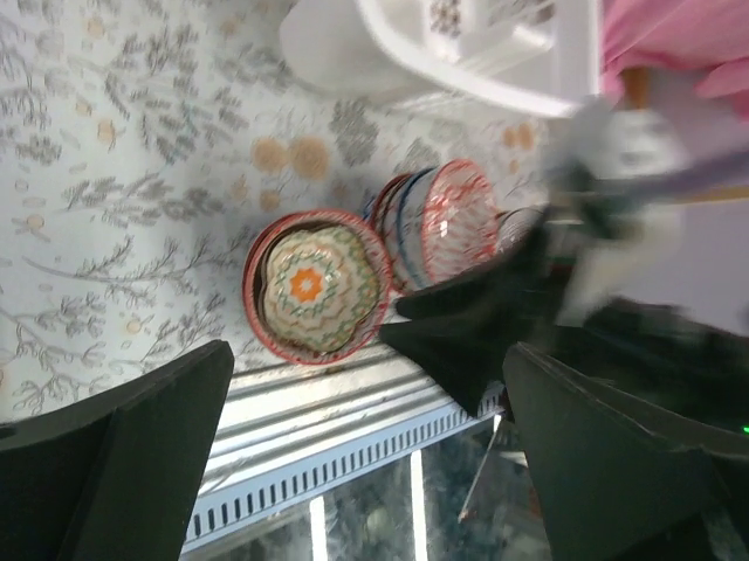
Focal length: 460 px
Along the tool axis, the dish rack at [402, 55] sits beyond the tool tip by 0.209 m.
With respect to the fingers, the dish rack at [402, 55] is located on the right.
